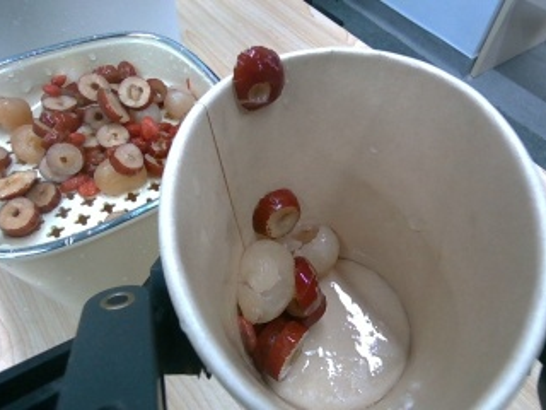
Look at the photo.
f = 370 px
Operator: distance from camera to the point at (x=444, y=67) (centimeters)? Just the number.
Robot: 145.4
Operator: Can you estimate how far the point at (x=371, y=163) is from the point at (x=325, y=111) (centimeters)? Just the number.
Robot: 2.8
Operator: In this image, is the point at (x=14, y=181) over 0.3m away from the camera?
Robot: no
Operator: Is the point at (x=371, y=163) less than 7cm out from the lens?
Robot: no
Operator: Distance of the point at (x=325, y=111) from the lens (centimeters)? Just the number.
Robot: 11.4
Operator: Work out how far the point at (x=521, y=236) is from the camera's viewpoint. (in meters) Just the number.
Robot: 0.072
